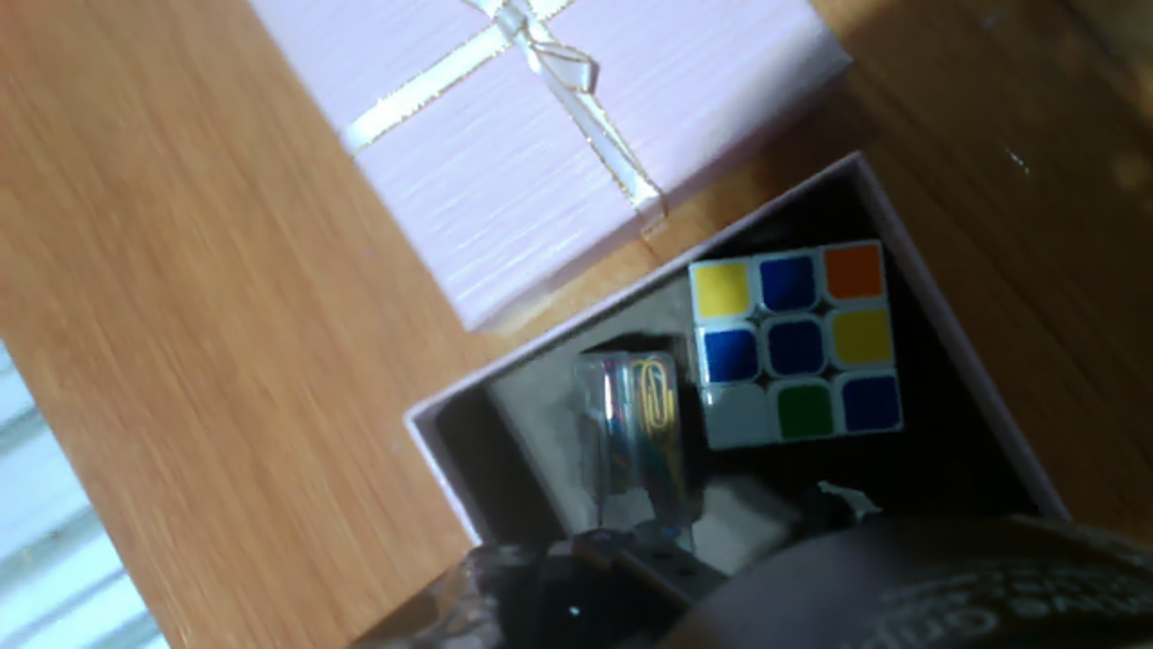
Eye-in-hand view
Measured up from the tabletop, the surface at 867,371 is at 5.9 cm.
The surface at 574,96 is 3.6 cm above the tabletop.
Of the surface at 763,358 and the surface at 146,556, the surface at 146,556 is lower.
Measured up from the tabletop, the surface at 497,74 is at 3.5 cm.
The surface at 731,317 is 5.9 cm above the tabletop.
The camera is 29.7 cm above the tabletop.
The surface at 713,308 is 5.9 cm above the tabletop.
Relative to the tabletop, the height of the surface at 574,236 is 3.4 cm.
